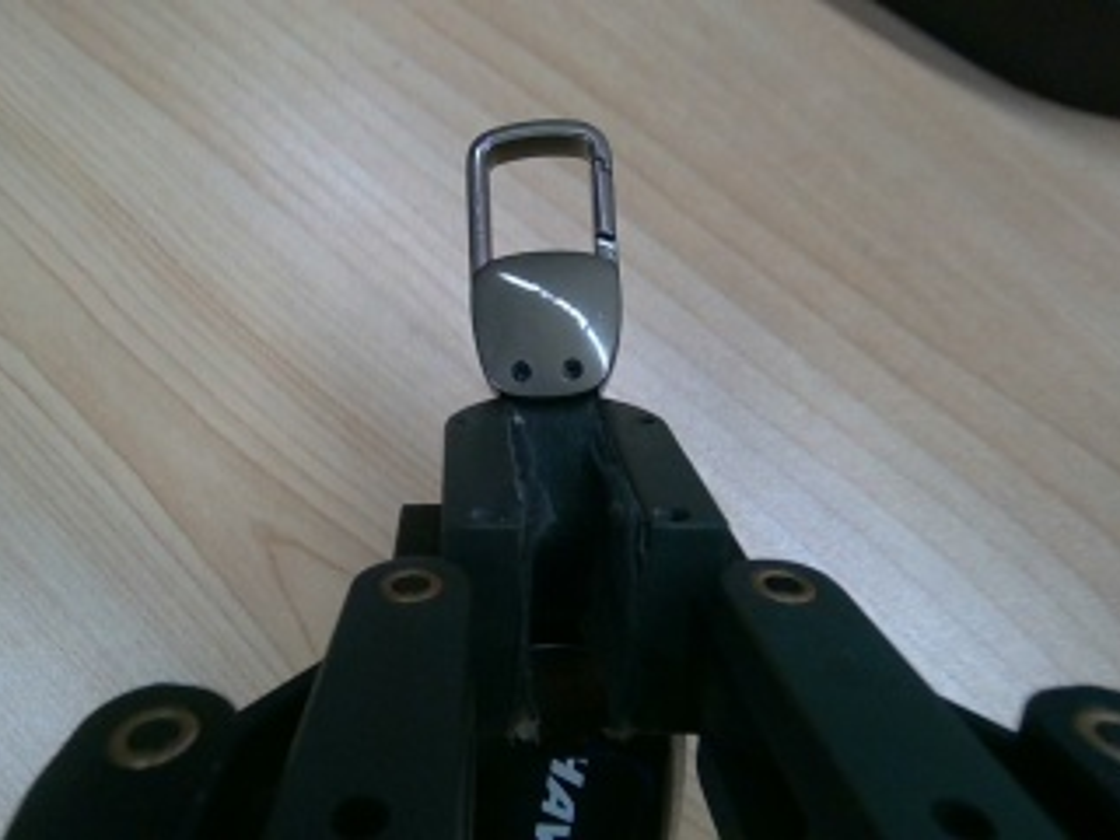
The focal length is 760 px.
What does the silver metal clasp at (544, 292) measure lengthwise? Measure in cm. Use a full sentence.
Measured along its longest side, the silver metal clasp at (544, 292) is about 3.1 centimeters.
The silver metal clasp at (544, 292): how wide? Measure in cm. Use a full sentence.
To fit around the silver metal clasp at (544, 292), the fingers should spread 1.6 centimeters.
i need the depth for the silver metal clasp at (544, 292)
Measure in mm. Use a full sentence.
The estimated depth of the silver metal clasp at (544, 292) from the camera is 83 millimeters.
